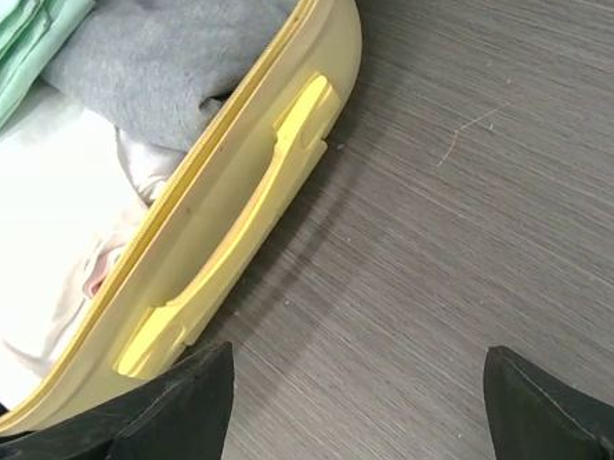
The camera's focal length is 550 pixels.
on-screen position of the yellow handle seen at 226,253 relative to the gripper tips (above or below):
Above.
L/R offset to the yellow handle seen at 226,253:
8.0 cm to the left.
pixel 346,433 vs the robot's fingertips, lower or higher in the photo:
Lower.
